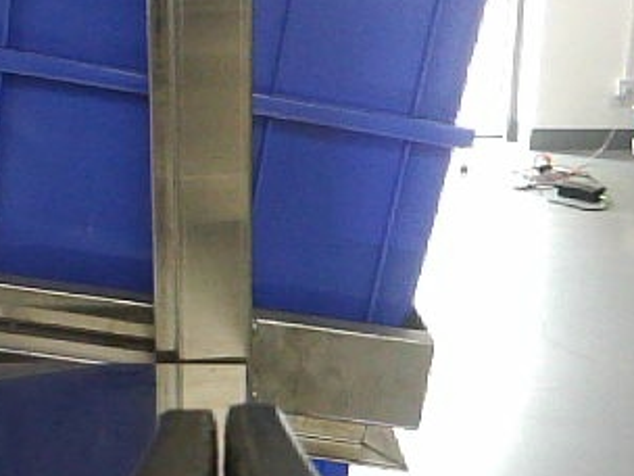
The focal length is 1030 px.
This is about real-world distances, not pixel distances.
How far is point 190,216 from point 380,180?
16.1 cm

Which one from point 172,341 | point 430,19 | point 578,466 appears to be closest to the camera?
point 172,341

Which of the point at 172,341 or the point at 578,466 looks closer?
the point at 172,341

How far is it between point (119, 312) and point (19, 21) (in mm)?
209

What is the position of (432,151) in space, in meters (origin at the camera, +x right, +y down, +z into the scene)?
(0.081, -0.061, 0.734)

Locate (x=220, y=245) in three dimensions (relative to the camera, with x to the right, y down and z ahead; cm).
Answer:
(-6.1, 0.5, 64.1)

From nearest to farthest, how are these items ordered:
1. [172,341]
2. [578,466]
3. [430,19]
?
[172,341] → [430,19] → [578,466]

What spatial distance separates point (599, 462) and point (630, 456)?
0.08 metres

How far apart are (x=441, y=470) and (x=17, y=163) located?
1.65 meters

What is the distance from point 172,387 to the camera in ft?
2.11

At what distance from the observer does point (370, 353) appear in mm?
725

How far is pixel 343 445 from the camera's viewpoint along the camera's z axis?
0.76 m

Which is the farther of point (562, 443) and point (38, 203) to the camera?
point (562, 443)

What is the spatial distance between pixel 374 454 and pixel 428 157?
221 millimetres

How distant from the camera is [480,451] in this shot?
2284mm

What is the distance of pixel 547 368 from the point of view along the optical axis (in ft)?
8.90

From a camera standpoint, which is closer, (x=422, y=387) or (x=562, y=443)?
(x=422, y=387)

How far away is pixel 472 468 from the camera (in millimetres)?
2213

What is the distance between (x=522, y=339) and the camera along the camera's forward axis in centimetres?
288.6

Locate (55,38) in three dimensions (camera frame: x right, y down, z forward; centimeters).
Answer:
(-17.8, -13.6, 68.9)

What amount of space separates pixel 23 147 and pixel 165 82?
0.15m

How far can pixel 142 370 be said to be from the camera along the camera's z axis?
2.121 feet

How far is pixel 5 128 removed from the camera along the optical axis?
703 mm
